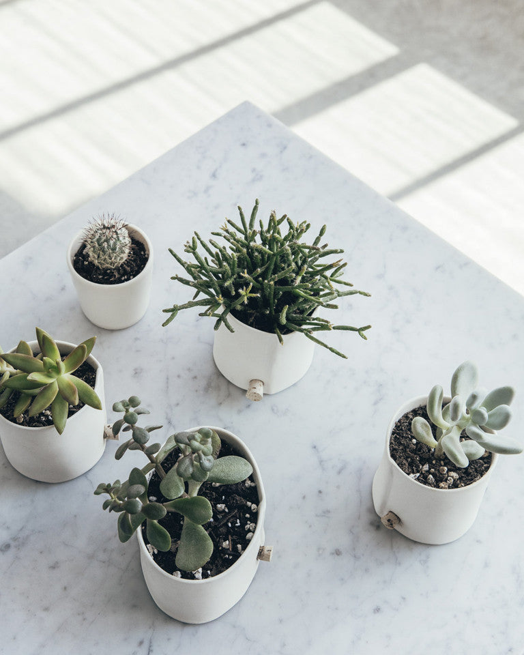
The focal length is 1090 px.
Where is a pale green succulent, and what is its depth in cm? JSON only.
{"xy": [172, 486], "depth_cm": 69.4}
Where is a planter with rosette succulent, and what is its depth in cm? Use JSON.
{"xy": [191, 516], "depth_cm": 68.7}
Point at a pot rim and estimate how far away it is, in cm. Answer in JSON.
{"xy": [258, 522], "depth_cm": 72.1}
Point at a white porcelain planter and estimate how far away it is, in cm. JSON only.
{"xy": [210, 588], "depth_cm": 70.7}
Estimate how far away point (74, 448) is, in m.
0.77
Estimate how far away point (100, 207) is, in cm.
95.7
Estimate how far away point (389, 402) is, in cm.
86.3
